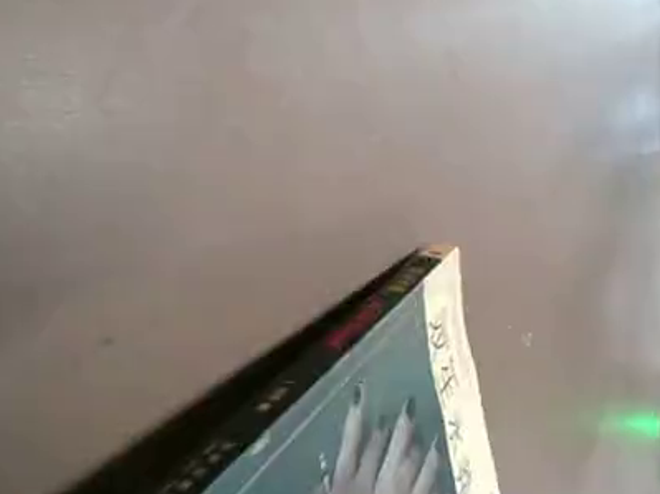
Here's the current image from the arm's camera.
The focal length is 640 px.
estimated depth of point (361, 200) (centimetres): 25.1
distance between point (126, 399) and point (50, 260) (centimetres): 3.8
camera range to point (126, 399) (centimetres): 15.1
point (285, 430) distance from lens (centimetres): 15.3
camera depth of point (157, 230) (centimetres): 16.4
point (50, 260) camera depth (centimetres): 13.8
